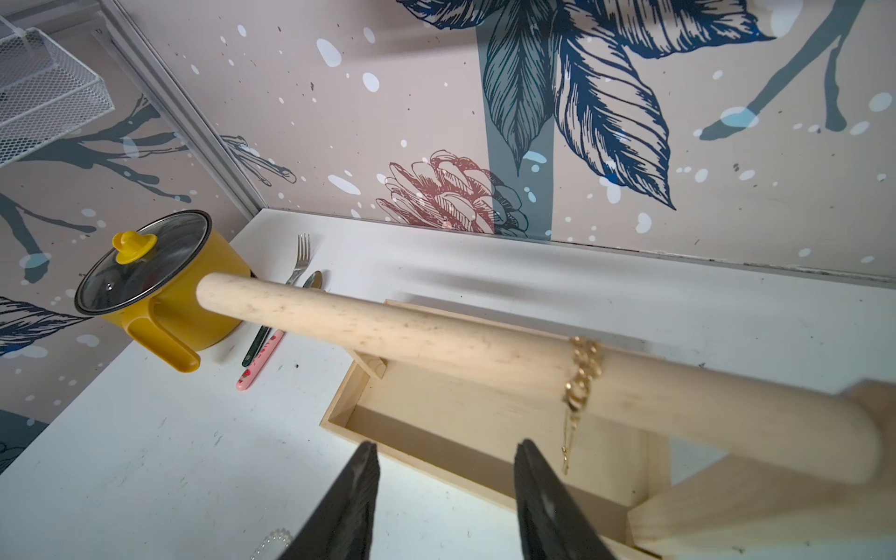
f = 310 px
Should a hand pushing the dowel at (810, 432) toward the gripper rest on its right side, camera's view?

yes

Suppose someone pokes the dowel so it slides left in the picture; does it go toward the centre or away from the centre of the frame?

toward the centre

